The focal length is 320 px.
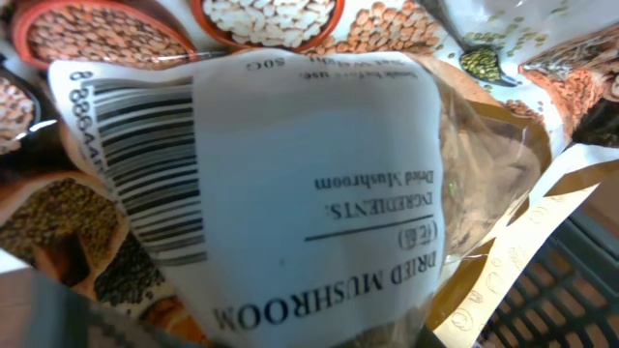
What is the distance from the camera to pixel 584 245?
279mm

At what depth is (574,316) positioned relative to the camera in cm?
28.4

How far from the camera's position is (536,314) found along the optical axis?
31.5 centimetres

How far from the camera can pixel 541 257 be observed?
0.306 meters

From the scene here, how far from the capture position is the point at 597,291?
26.9 cm

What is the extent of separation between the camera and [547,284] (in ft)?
0.995

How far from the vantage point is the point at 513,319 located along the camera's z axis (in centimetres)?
33.7

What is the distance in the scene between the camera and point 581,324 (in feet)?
0.912
